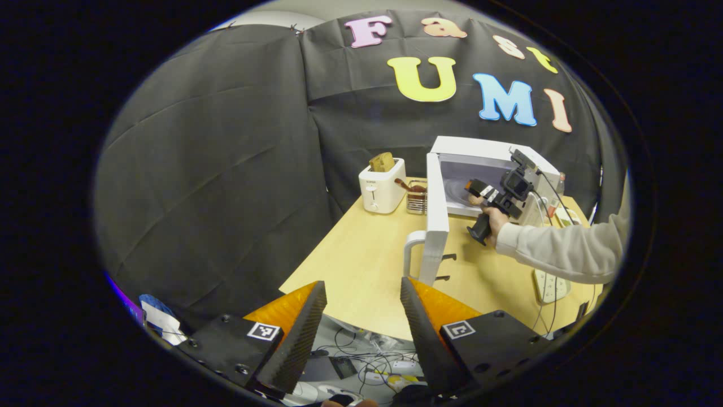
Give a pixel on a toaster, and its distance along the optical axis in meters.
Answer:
[382,183], 0.629 meters

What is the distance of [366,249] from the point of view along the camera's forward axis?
575 mm

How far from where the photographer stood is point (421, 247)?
541 millimetres

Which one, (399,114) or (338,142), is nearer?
(399,114)

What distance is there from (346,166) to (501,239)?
958 mm

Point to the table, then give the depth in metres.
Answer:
(361, 265), 0.519 metres

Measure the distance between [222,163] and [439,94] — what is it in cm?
106.2

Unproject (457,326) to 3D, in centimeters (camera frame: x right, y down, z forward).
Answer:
(4.7, 6.7, 6.1)

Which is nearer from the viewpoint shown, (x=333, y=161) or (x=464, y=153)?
(x=464, y=153)

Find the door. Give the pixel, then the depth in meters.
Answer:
(436, 220), 0.259 meters

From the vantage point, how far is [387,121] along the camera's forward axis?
85.3 centimetres

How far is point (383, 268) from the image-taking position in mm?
498

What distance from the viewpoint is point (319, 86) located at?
2.519 feet

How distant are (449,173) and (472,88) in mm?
555

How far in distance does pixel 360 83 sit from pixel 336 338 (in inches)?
71.00

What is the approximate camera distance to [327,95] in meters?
0.799

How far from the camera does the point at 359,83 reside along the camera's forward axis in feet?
2.389

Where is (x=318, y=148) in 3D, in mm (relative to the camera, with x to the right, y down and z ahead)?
(-254, -392, 984)

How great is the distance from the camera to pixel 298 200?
0.943 meters

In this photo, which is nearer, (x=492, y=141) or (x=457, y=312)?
(x=457, y=312)
